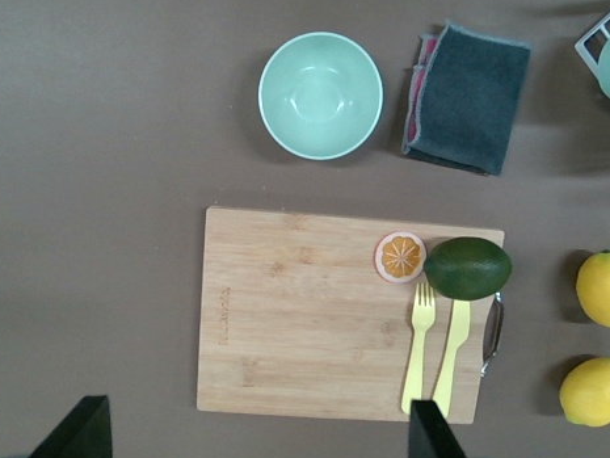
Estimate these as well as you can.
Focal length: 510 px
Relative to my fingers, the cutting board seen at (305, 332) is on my right.
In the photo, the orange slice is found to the right of the gripper.
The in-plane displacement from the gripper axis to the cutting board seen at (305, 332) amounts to 0.9 in to the right and 4.2 in down.
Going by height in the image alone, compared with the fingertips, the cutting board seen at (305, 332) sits higher.
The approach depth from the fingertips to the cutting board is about 15.8 in.
